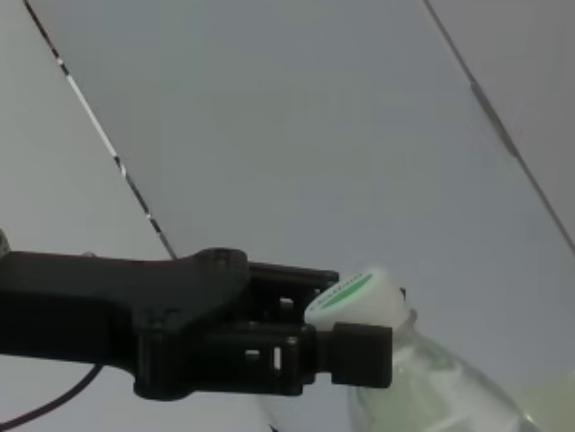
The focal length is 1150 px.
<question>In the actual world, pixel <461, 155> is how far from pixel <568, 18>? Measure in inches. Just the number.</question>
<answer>4.8</answer>
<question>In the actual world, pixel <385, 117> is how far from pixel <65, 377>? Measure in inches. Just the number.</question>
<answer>14.2</answer>
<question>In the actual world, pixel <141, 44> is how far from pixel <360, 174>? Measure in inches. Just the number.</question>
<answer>8.7</answer>
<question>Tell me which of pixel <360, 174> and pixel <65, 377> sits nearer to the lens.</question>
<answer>pixel <360, 174></answer>
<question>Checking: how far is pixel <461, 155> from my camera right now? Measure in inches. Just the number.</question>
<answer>27.4</answer>
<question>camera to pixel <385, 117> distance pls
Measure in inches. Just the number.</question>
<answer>28.5</answer>
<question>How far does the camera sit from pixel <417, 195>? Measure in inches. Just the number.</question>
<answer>29.0</answer>
